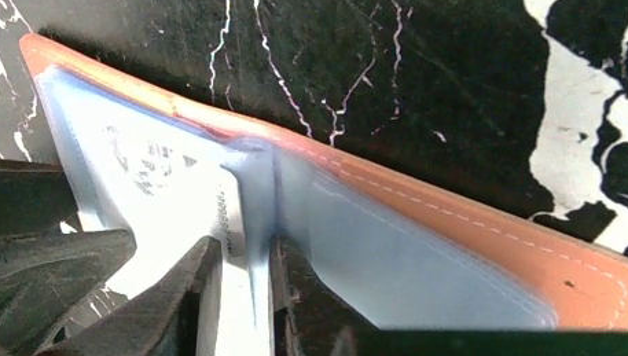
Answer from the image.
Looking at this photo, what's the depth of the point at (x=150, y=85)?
14.0 centimetres
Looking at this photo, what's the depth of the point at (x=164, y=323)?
8.7 centimetres
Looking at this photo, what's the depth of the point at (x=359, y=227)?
12.6 centimetres
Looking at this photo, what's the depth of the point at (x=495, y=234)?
11.1 centimetres
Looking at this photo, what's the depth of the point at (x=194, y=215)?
15.1 centimetres
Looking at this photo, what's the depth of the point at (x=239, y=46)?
12.2 centimetres
